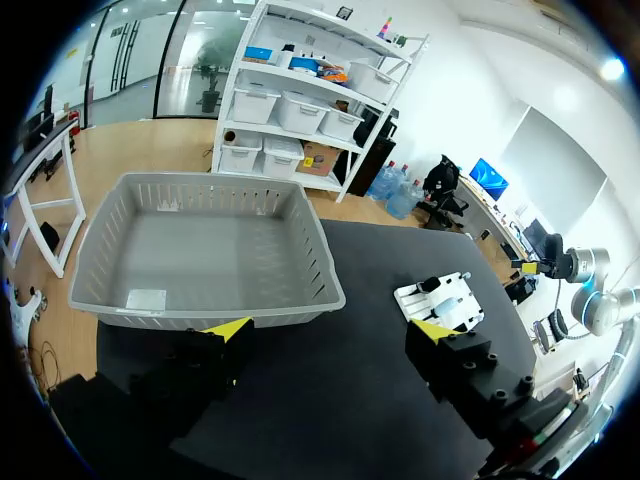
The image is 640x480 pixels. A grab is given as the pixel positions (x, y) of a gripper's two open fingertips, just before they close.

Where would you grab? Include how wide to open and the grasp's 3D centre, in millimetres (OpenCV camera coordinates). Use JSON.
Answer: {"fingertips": [[434, 301], [445, 319]], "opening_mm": 43, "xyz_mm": [214, 129, 356]}

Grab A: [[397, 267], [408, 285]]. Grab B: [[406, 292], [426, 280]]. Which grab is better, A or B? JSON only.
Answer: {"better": "B", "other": "misses"}

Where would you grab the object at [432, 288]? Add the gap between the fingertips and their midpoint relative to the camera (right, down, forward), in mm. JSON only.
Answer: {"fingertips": [[415, 282], [426, 300]], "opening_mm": 48, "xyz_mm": [193, 99, 408]}

